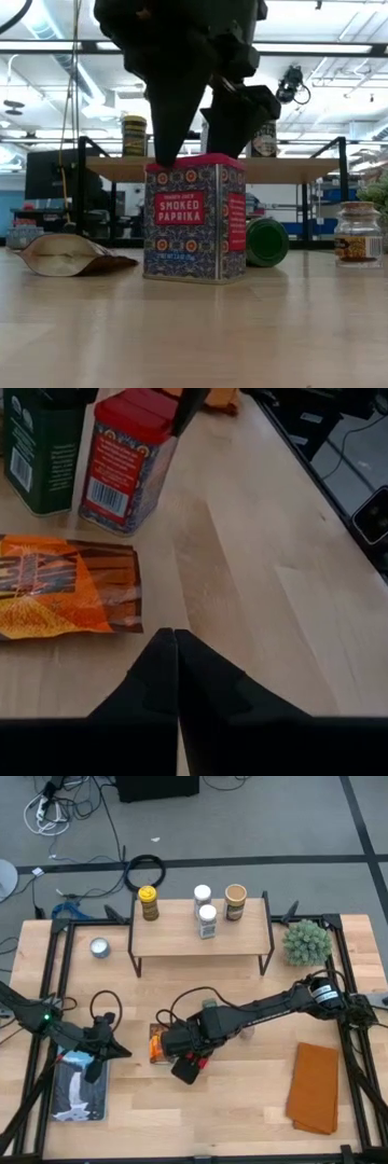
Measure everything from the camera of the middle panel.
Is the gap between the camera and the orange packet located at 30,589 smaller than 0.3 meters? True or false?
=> True.
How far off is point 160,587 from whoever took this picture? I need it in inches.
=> ~9.2 inches.
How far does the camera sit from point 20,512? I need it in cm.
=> ~23.1 centimeters.
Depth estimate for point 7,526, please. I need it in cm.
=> ~21.8 centimeters.
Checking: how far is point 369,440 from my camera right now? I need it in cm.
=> ~349.0 centimeters.
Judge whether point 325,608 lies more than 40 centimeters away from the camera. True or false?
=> False.
